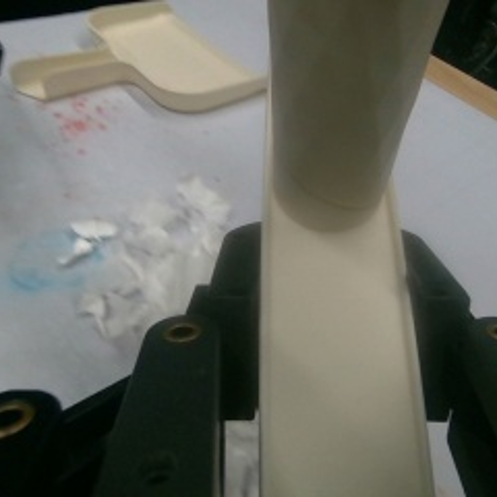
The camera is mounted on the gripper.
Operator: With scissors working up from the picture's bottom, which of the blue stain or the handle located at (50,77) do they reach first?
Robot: the blue stain
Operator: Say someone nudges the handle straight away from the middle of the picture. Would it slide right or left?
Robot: left
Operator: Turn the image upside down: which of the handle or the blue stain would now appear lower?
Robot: the handle
